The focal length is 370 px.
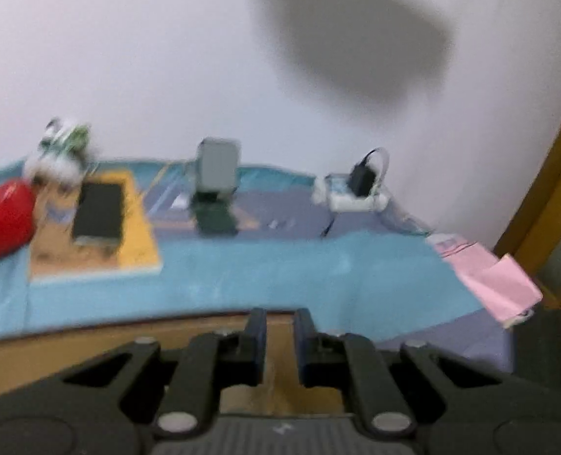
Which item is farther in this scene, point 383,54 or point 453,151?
point 453,151

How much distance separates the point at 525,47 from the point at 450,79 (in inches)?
13.81

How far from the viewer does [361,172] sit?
0.698 m

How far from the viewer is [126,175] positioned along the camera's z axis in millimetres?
584

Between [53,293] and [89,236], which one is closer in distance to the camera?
[53,293]

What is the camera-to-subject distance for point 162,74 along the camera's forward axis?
524 mm

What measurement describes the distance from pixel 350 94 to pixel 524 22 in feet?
2.046

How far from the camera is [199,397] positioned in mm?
64

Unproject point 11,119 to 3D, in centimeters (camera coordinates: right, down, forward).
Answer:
(-42.8, -17.1, 44.3)

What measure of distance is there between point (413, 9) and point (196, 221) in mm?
593

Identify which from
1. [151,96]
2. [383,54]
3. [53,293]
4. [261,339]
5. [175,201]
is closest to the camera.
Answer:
[261,339]

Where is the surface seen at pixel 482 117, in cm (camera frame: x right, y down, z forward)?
(57.4, -31.4, 88.6)

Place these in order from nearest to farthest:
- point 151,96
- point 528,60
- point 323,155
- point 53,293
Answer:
1. point 53,293
2. point 151,96
3. point 323,155
4. point 528,60

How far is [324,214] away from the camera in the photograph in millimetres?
697

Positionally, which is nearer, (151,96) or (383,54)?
(151,96)

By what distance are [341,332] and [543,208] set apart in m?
1.414

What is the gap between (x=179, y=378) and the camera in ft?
0.234

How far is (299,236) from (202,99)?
285mm

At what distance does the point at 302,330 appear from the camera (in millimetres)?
112

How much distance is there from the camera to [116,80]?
49.6cm

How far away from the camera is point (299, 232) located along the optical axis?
62.0 cm

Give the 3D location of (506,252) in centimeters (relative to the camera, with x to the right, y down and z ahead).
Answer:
(104.1, 11.6, 144.4)

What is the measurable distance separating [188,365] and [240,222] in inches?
20.65
